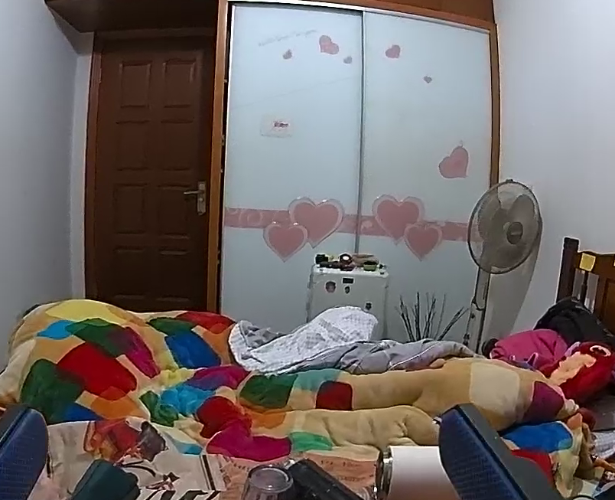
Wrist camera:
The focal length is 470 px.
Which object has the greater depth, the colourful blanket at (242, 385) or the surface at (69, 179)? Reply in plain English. The surface at (69, 179), by depth.
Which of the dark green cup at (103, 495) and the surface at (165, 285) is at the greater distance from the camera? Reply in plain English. The surface at (165, 285).
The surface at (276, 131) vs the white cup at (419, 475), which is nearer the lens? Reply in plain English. The white cup at (419, 475), I think.
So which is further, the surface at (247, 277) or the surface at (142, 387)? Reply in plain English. I'd go with the surface at (247, 277).
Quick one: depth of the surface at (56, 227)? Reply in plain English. The depth is 2.62m.
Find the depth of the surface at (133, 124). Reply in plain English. Approximately 2.85m.
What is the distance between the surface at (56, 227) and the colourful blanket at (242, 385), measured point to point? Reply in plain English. I'd say 2.14m.
